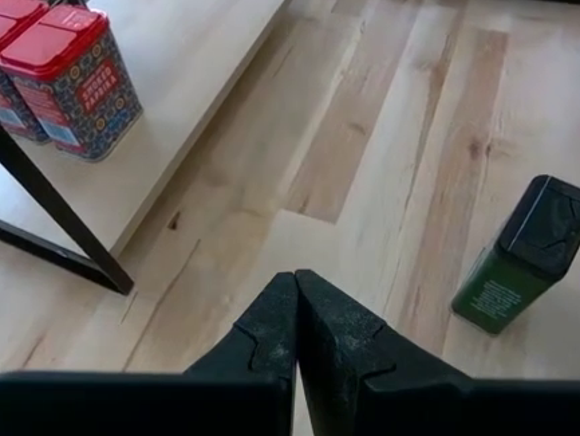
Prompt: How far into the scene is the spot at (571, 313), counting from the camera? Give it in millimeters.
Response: Roughly 283 mm.

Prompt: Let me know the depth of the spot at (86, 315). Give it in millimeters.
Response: I'd say 287 mm.

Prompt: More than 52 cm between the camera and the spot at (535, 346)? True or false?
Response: false

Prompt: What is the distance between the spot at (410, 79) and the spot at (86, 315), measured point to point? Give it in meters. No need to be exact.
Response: About 0.34 m, straight-line.

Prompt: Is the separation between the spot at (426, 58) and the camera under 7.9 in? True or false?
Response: false

